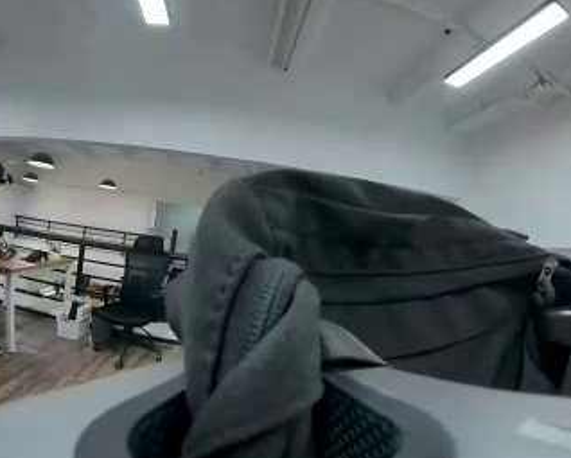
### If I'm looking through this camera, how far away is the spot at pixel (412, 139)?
3.47 m

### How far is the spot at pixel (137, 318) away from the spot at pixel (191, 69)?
2.86 m

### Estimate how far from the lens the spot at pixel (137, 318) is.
2.13 m

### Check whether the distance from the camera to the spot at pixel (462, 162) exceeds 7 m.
No

